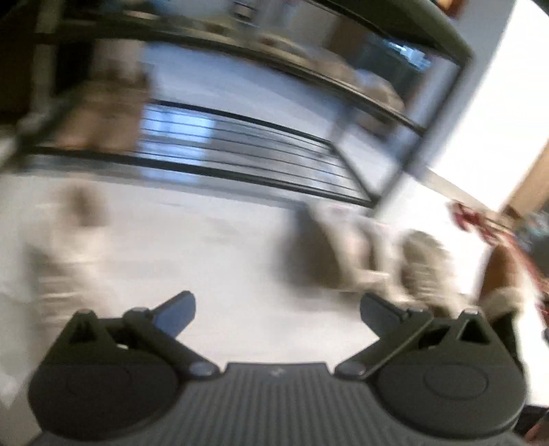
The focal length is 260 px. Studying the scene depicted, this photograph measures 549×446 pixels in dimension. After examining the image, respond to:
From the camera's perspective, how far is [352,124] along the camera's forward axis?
143.9 centimetres

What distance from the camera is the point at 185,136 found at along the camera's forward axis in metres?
0.560

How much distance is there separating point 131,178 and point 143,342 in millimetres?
406

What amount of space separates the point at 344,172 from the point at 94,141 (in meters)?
0.678

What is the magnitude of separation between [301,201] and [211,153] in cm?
22.9

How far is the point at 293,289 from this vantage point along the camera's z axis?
0.364m

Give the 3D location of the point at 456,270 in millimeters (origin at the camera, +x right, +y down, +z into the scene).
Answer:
(553, 113, 635)

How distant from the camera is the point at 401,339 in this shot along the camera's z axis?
2.81 inches

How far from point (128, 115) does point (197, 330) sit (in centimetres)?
38.1

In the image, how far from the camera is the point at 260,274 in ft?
1.183

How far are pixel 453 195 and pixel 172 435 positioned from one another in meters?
1.538

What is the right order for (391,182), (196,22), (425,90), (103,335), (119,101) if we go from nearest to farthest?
(103,335)
(196,22)
(119,101)
(391,182)
(425,90)

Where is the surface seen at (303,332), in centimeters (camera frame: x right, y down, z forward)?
(3.5, 13.1, 31.6)

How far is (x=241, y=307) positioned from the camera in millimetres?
311

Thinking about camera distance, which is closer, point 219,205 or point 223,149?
point 219,205

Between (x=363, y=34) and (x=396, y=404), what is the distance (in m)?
2.971

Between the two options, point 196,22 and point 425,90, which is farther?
point 425,90

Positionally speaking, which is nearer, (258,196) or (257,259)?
(257,259)

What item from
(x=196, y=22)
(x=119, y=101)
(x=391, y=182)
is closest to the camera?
(x=196, y=22)

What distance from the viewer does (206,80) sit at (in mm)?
1086

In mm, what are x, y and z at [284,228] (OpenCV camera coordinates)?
(16, -9, 455)

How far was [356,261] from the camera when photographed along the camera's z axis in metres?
0.346

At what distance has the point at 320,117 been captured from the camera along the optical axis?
4.089ft
